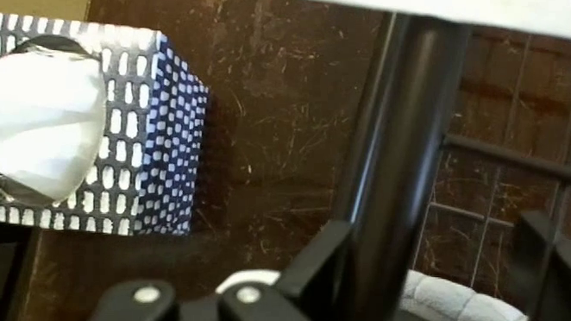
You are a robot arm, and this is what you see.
What's the camera depth reading for point 167,190?
a. 20.5 cm b. 38.0 cm c. 11.1 cm
b. 38.0 cm
depth of the rail at 405,139
a. 25.9 cm b. 14.0 cm c. 4.1 cm d. 7.6 cm
b. 14.0 cm
how far apart point 331,125 and the rail at 405,139
a. 118.0 cm b. 16.8 cm c. 61.6 cm d. 32.1 cm
d. 32.1 cm
Measure the straight-line distance from point 151,87 to point 141,224.
a. 7.4 cm b. 12.2 cm
a. 7.4 cm
